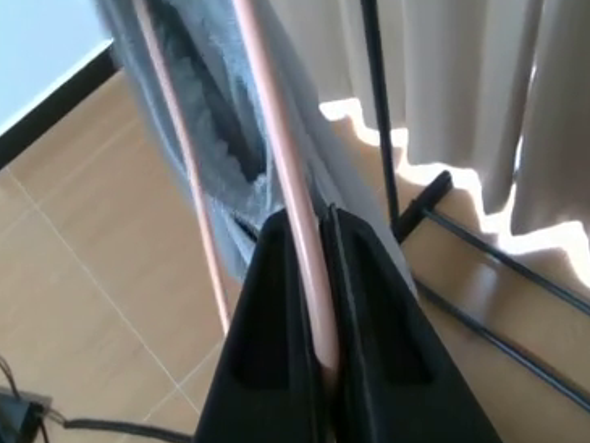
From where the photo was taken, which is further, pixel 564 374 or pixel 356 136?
pixel 356 136

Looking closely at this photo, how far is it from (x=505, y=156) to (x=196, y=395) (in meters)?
0.82

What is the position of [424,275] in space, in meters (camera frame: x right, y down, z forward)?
(0.278, 0.118, 1.141)

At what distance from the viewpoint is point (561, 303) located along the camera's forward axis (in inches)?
40.74

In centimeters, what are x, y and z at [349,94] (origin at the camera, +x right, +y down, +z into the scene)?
(12.3, -28.3, 120.5)

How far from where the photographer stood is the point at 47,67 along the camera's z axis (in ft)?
5.76

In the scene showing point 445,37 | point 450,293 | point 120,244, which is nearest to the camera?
point 445,37

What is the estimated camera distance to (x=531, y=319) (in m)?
1.03

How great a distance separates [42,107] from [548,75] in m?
1.61

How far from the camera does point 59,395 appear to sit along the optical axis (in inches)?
50.07

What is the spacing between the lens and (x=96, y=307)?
1.38m

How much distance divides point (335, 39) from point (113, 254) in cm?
83.1

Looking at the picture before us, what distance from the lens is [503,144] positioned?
96.9cm

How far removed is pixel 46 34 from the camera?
1692 millimetres

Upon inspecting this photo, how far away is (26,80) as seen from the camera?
172.1cm

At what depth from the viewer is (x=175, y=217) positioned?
144.6 cm

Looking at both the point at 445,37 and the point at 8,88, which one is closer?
the point at 445,37

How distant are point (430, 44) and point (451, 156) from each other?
0.29 m

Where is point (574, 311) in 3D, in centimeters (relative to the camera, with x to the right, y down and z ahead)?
(53.8, 17.4, 102.1)

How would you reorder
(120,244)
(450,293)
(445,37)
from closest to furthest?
(445,37), (450,293), (120,244)

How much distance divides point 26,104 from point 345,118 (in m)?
1.12

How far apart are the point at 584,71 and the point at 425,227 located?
52.1 cm
